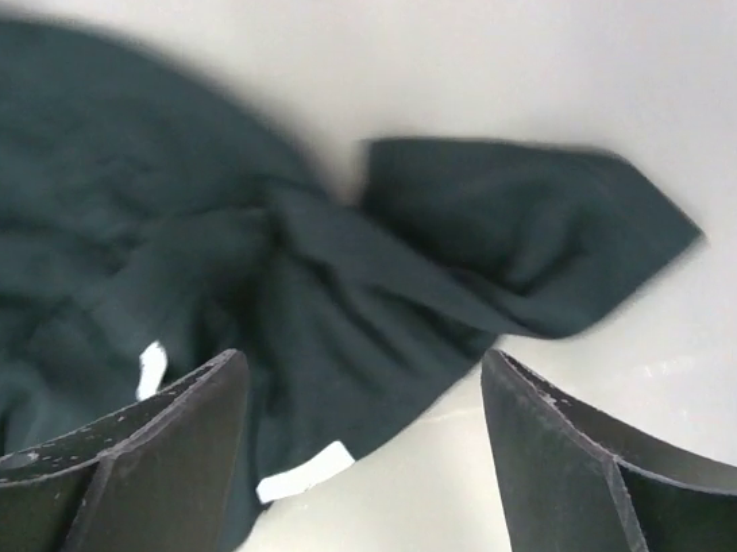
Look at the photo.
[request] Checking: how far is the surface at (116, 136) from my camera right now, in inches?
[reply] 12.2 inches
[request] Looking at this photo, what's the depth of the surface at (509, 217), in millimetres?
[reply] 258 millimetres
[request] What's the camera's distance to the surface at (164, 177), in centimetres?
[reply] 30.4 centimetres
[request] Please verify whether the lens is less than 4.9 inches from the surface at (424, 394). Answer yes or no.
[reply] no
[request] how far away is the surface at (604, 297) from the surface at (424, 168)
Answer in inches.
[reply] 4.2 inches
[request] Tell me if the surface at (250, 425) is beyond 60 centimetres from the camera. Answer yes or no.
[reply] no
